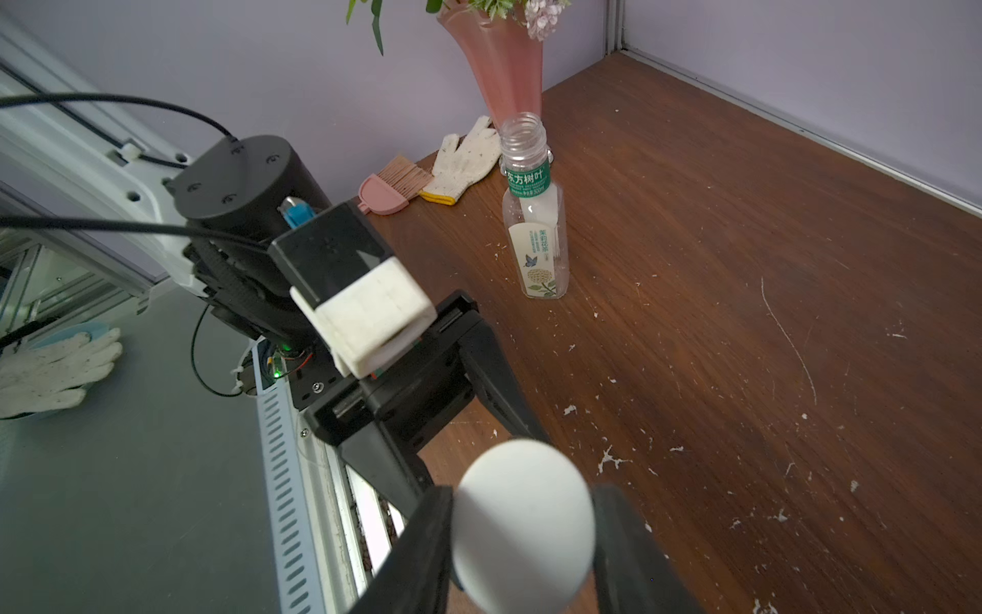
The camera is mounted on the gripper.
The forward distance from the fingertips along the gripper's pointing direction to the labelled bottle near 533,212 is 274 millimeters.
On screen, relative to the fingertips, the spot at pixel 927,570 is lower.
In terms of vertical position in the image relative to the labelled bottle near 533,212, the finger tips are further down.
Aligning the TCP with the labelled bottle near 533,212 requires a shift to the right.
